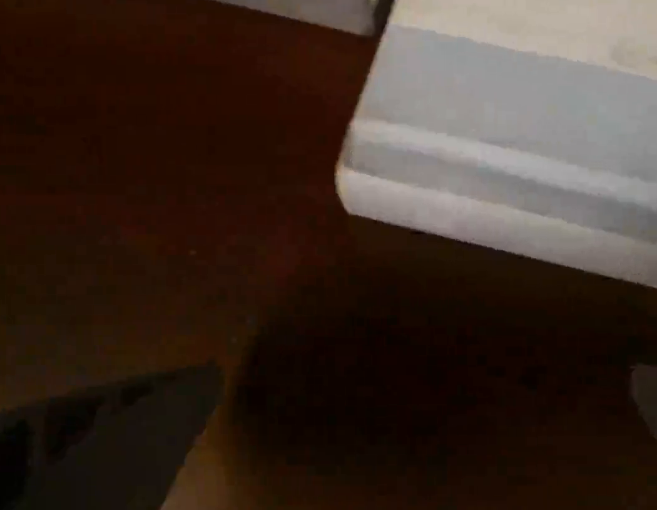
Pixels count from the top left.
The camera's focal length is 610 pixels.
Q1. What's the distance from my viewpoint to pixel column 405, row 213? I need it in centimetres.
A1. 13 cm

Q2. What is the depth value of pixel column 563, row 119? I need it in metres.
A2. 0.11 m

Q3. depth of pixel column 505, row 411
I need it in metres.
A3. 0.12 m

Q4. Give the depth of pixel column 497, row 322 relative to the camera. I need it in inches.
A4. 5 in

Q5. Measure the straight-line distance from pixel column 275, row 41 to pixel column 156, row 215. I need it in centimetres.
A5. 5 cm

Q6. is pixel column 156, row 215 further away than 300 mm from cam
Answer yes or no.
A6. No

